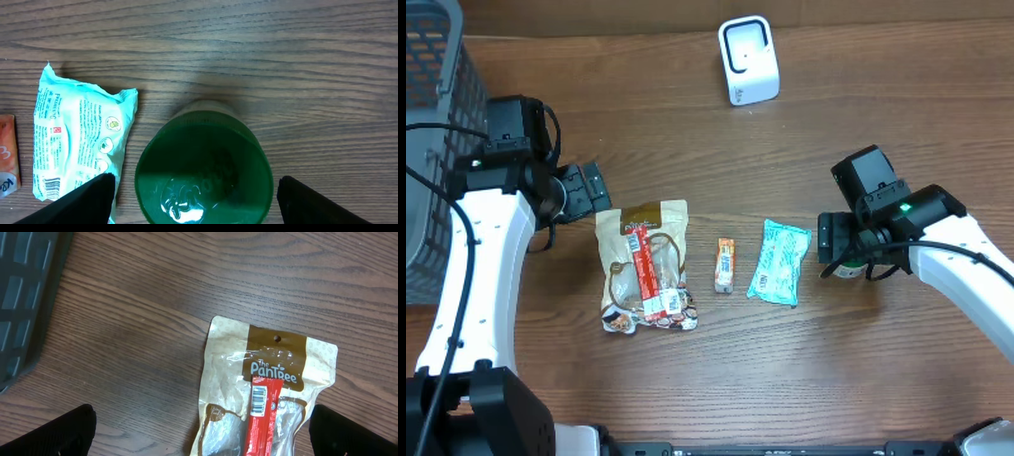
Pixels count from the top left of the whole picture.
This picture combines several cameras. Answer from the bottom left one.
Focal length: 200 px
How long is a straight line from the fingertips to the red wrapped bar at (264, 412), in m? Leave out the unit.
0.143

